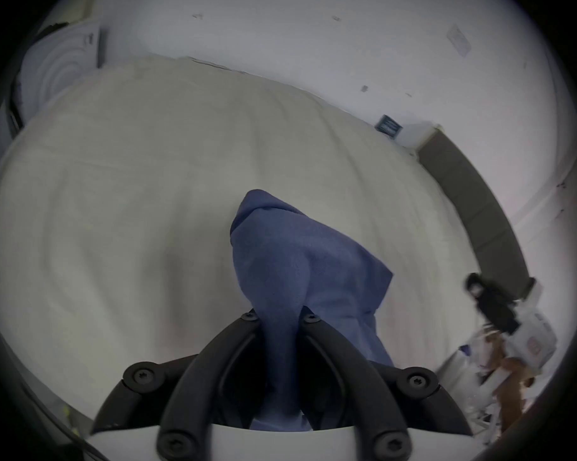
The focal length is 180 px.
Query: Guess how far pixel (392, 142) is from the lens.
Result: About 0.879m.
Query: Guess how far pixel (155, 264) is from the lens.
Result: About 0.157m.
Query: Guess how far pixel (438, 195) is from the lens.
Result: About 0.718m.
